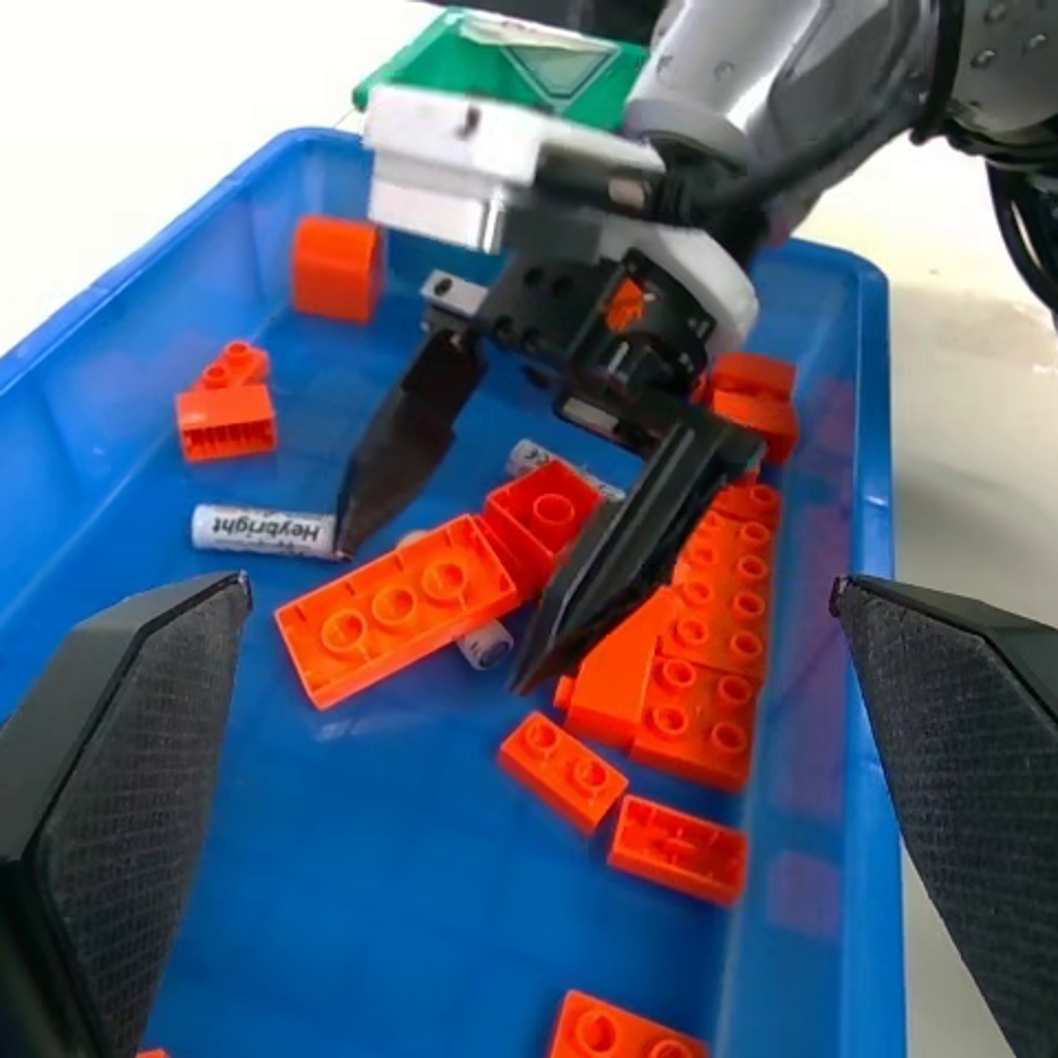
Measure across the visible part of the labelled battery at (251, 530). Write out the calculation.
Physical span ≈ 4.2 cm
Edge pixels: (190, 525), (333, 537)
Apparent span = √((333 - 190)² + (537 - 525)²) = 144 px
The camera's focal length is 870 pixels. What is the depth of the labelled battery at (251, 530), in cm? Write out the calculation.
Distance = focal length × physical span / apparent span = 870 × 4.2 / 144 = 25.4 cm
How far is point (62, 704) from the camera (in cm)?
6.8
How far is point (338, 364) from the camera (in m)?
0.326
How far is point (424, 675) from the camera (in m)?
0.238
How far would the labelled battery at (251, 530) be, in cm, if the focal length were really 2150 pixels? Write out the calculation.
Distance = focal length × physical span / apparent span = 2150 × 4.2 / 144 = 62.7 cm
